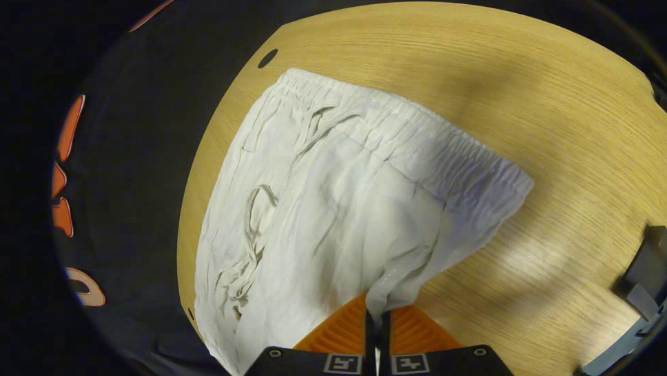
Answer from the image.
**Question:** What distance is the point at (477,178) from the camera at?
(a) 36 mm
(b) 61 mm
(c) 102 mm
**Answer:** (c)

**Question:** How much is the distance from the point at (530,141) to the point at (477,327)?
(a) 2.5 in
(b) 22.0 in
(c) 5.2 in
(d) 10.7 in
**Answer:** (c)

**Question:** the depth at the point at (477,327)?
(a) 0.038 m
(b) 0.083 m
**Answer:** (b)

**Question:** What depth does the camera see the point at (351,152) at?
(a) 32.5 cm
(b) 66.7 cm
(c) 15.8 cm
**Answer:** (c)

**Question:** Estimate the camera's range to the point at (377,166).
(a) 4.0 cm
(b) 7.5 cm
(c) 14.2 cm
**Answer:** (c)

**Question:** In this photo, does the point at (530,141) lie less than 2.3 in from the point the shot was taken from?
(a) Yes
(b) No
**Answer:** (b)

